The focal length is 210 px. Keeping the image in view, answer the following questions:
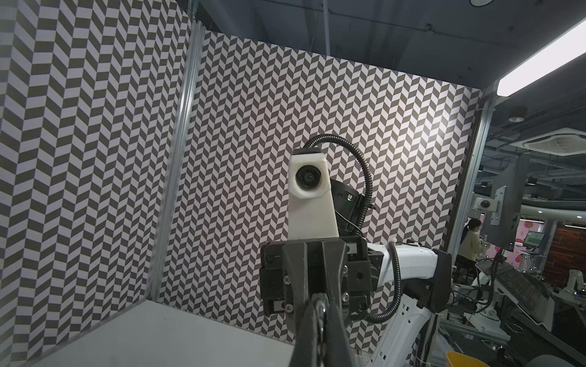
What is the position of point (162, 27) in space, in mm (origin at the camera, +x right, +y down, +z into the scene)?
(-450, -474, 599)

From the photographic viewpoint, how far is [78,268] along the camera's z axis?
0.53 meters

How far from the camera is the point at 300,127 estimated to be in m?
0.71

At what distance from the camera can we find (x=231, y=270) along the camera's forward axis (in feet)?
2.48

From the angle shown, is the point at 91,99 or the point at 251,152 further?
the point at 251,152

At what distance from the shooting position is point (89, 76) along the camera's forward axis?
466 millimetres

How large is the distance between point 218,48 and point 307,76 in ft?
1.05

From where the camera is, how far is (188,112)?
72.1 cm

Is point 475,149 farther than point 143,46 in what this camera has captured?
Yes

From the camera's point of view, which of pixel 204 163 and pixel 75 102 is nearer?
pixel 75 102

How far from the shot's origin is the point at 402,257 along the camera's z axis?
370 millimetres

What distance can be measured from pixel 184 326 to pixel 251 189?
0.44m

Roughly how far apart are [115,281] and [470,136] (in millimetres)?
1215

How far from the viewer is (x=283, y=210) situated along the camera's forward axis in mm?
733

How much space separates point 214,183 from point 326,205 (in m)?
0.67

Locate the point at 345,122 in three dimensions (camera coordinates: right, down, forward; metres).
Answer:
(0.102, -0.253, 0.700)

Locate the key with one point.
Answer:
(320, 317)

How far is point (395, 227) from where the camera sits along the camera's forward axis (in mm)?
712
